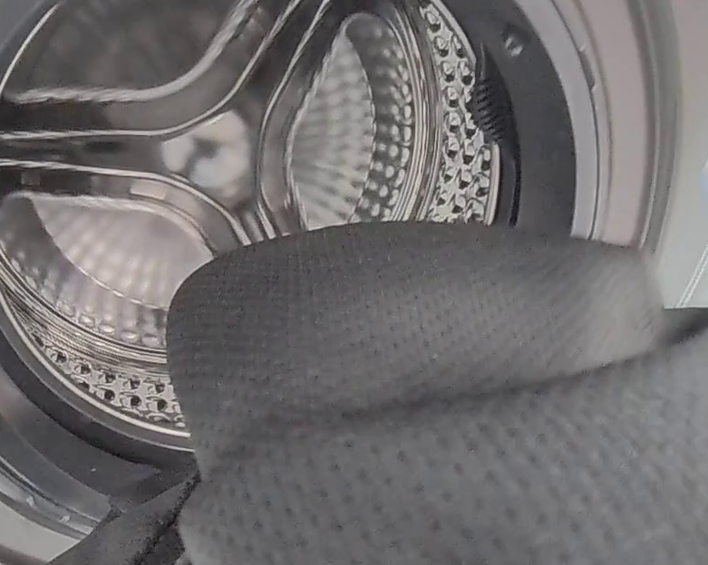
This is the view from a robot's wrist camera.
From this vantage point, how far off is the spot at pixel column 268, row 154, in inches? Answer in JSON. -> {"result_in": 17.1}
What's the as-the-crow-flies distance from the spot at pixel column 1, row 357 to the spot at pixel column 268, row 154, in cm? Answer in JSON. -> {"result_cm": 30.9}
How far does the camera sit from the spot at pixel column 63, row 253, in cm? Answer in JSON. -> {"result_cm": 39.9}
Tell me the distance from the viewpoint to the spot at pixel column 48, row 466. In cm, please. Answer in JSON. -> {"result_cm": 17.4}
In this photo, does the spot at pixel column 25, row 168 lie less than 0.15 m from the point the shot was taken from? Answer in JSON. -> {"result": false}
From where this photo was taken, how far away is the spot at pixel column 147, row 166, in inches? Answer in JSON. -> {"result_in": 15.5}
